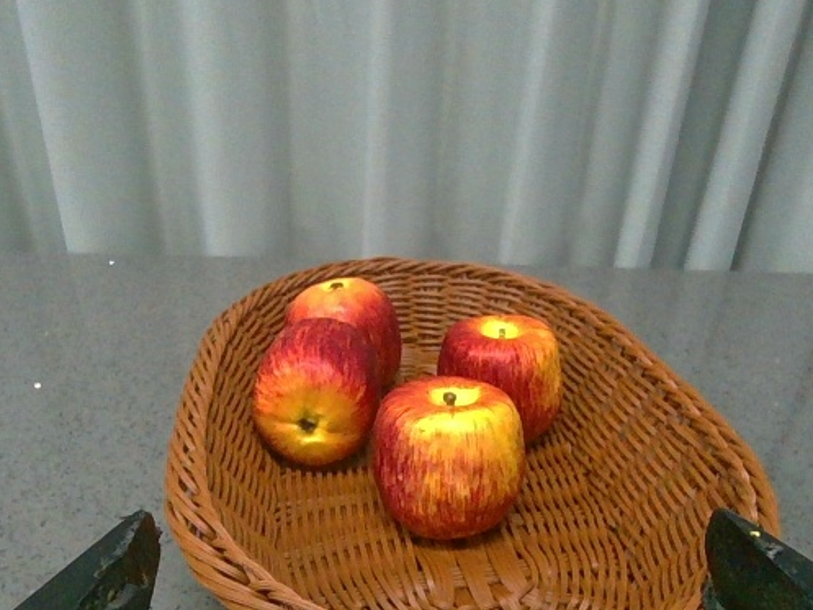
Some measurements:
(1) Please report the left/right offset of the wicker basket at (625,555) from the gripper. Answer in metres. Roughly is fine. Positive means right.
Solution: +0.11
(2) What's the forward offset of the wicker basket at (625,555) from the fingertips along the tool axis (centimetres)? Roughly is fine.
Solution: 13
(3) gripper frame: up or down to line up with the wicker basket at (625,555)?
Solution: down
